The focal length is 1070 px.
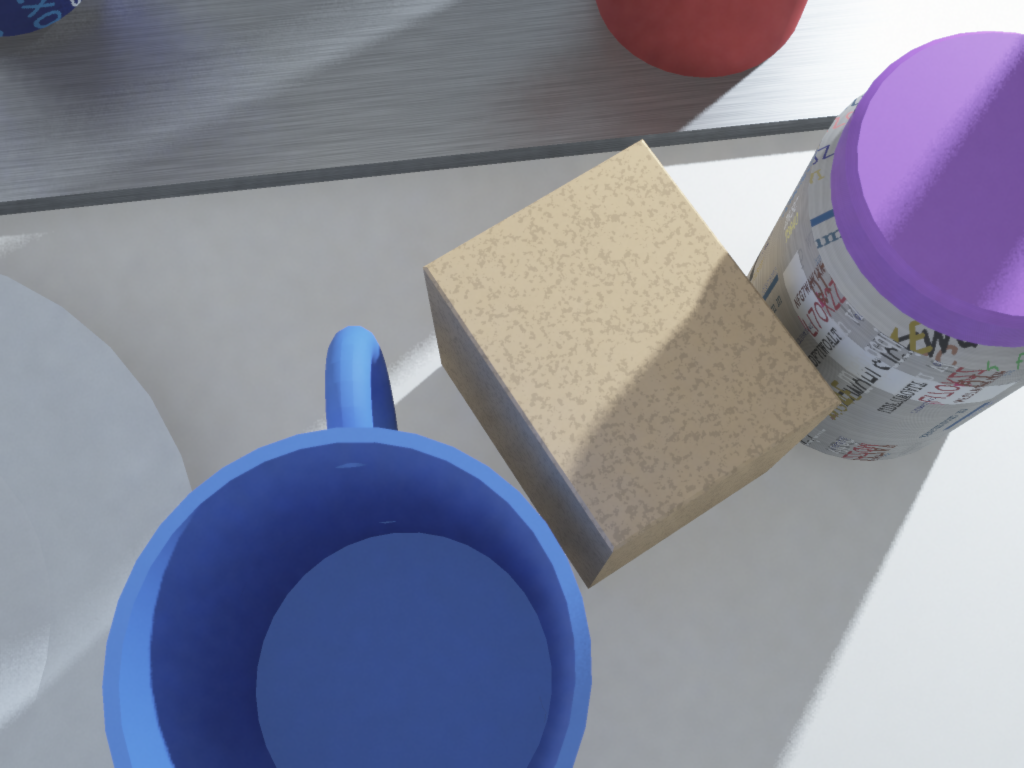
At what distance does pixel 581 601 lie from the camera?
0.199 metres

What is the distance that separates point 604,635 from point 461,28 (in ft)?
0.663

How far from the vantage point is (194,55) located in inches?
13.97

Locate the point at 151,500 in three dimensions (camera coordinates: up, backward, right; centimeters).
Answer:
(-3.3, -30.4, -10.2)

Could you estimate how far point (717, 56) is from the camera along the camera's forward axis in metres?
0.342

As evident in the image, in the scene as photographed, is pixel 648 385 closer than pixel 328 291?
Yes

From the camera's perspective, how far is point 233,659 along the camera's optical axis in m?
0.276

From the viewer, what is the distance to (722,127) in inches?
13.71

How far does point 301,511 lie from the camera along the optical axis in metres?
0.253

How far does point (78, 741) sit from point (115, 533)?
56 millimetres

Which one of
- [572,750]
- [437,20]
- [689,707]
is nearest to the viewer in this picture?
[572,750]

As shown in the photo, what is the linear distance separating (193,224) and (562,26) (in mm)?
138

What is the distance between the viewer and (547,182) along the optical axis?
1.153 ft

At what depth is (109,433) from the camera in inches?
12.23

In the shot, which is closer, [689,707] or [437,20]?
[689,707]

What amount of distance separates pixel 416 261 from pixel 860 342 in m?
0.150

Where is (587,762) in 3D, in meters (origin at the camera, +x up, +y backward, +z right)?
(-0.106, -0.299, 0.021)
